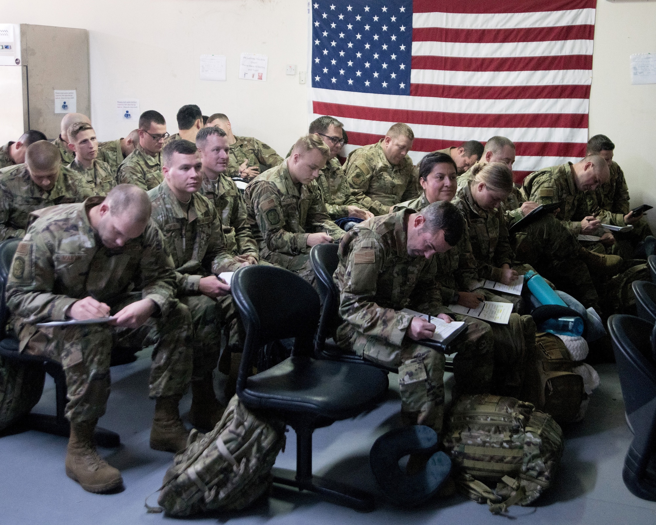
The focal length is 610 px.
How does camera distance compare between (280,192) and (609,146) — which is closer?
(280,192)

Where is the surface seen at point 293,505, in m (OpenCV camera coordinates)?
(-0.13, 0.89, 2.23)

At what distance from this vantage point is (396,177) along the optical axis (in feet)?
17.4

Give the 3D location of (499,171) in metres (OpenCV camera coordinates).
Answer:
(0.95, -0.50, 3.37)

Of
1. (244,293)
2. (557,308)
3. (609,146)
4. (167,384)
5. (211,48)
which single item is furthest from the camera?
(211,48)

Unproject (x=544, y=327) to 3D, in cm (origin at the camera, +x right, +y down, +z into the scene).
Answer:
(116, 35, 326)

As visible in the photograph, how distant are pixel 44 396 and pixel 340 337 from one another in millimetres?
1619

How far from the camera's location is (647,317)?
2174 mm

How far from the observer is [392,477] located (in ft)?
7.36

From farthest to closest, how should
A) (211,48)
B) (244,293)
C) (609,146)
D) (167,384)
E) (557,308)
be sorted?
(211,48)
(609,146)
(557,308)
(167,384)
(244,293)

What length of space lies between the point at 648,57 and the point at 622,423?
3.78 meters

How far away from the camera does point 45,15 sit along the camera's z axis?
6789 millimetres

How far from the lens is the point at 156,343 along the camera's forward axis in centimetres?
262

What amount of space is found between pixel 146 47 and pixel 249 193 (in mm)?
3818

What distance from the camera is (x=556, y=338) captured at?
10.3 feet

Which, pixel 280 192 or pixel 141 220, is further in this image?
pixel 280 192

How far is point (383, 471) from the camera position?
224cm

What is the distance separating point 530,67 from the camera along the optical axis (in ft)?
18.7

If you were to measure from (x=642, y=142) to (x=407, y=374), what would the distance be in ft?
14.2

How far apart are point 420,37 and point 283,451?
473cm

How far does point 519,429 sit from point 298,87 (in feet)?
15.8

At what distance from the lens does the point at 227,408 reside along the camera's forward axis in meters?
2.20

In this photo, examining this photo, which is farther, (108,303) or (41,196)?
(41,196)
